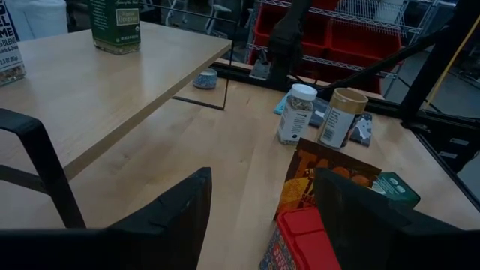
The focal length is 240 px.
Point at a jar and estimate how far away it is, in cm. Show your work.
Position in the image: (298, 109)
Opposite edges: (287, 143), (306, 85)
Size in pixels = sqrt((306 - 287)^2 + (143 - 85)^2) = 61 px
Physical size: about 11.2 cm
Distance from the camera = focal length * physical size / size in pixels = 240 * 11.2 / 61 = 44.1 cm
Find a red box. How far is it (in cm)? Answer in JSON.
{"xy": [361, 46], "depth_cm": 185.7}
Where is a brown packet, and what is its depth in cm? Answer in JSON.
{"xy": [313, 156], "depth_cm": 24.5}
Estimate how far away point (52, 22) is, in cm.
207.0
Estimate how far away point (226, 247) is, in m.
0.268
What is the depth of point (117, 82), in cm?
23.0
